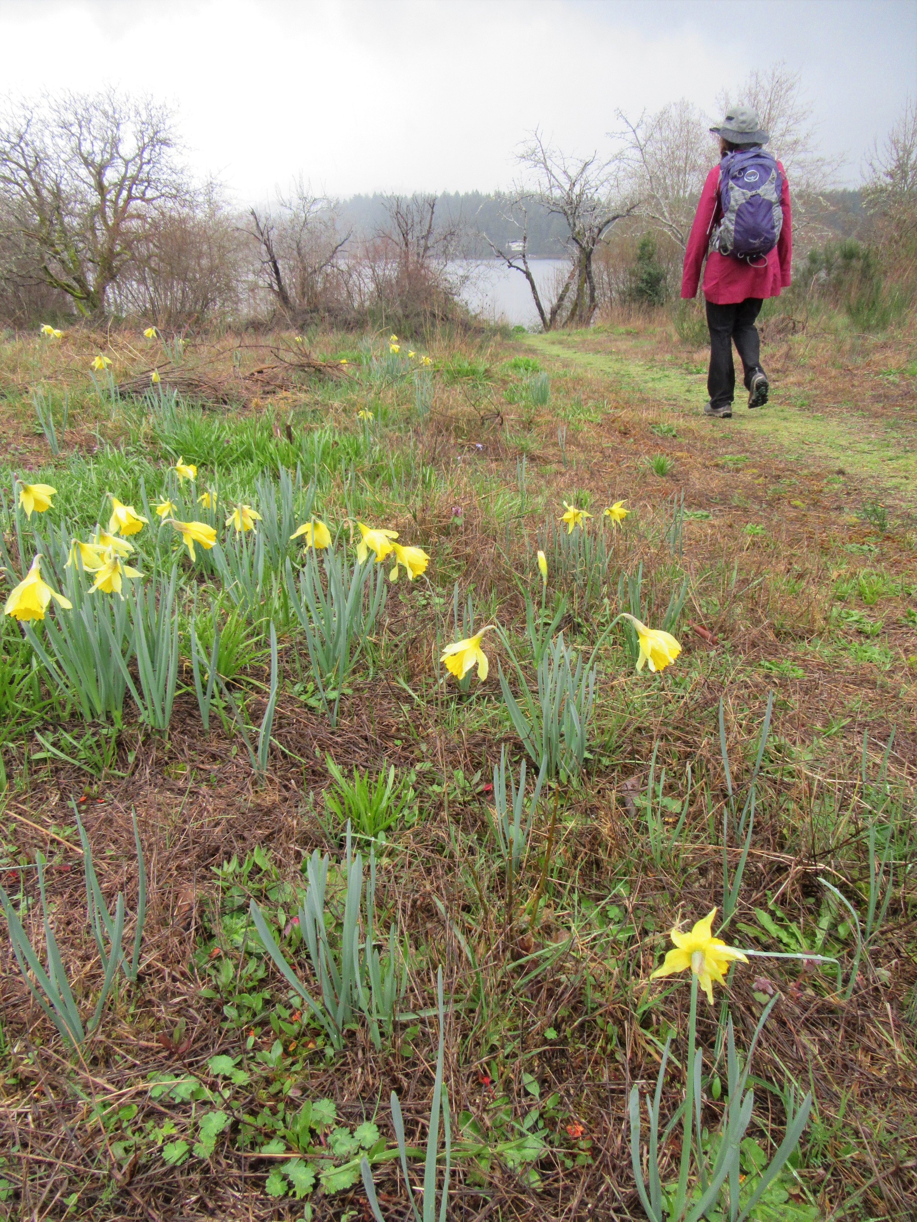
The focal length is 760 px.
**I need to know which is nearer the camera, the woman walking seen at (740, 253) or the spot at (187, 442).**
The spot at (187, 442)

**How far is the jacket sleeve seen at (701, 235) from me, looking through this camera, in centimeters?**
Around 400.3 centimeters

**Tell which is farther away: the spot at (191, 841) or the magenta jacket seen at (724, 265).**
The magenta jacket seen at (724, 265)

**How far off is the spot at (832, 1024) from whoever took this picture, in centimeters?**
Around 135.5 centimeters

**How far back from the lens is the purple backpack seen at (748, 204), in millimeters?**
Around 3770 millimeters

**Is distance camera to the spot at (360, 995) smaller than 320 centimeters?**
Yes

